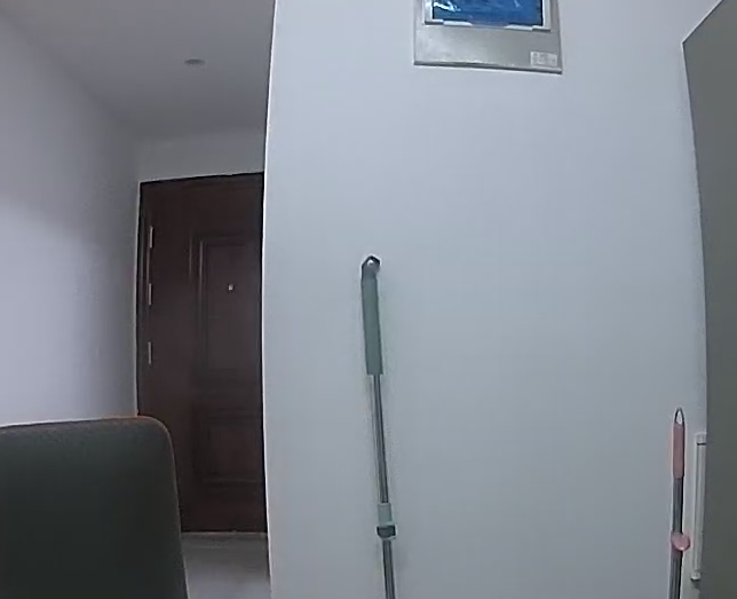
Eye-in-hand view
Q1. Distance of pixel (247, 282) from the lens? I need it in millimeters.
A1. 4125 mm

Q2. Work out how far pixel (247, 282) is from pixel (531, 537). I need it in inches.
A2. 118 in

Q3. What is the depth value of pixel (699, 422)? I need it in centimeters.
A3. 141 cm

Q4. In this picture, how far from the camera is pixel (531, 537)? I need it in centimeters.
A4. 140 cm

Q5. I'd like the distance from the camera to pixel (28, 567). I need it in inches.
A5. 36 in

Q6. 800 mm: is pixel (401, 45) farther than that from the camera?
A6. yes

